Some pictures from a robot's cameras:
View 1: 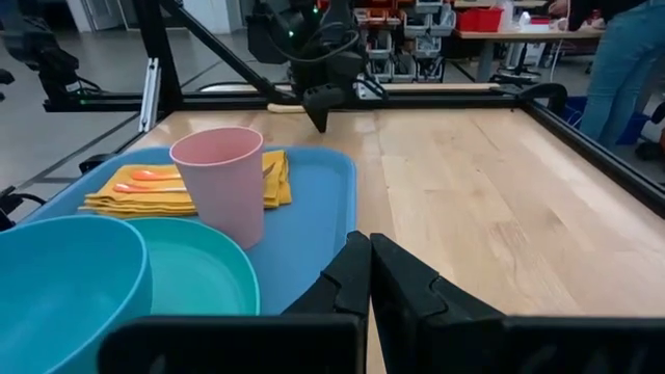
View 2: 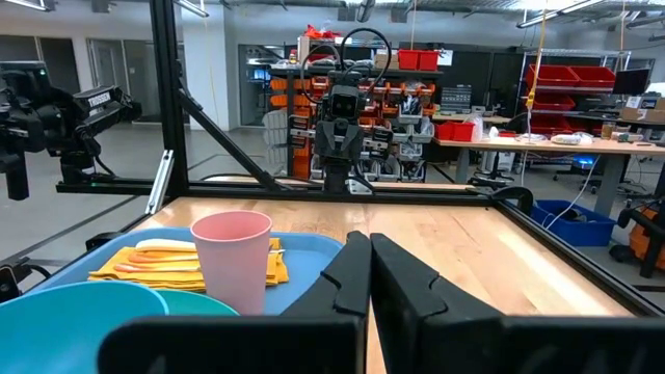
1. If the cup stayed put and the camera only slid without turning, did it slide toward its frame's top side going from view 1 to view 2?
Yes.
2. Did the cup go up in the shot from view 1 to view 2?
No.
